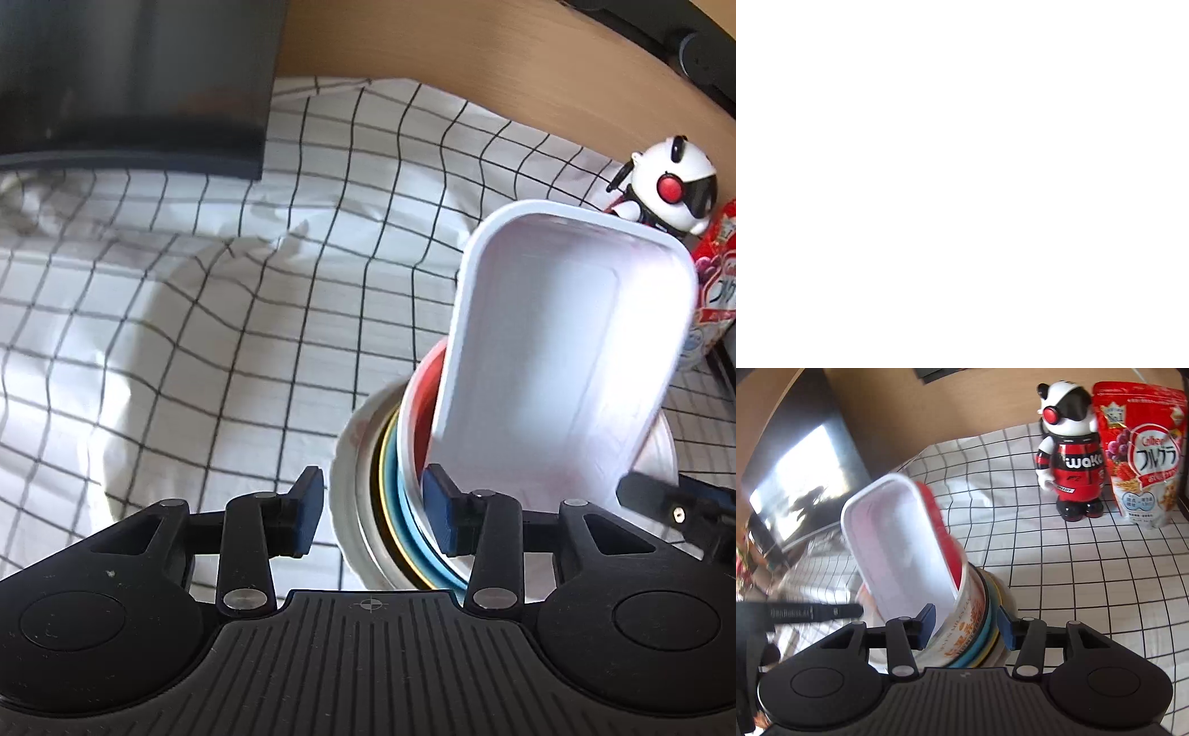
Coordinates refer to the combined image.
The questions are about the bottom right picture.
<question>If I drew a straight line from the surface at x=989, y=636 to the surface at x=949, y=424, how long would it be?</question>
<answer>0.403 m</answer>
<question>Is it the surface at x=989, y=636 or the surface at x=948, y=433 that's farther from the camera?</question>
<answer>the surface at x=948, y=433</answer>
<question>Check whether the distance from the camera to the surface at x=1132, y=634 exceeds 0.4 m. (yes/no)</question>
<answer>no</answer>
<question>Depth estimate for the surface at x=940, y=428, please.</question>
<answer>0.386 m</answer>
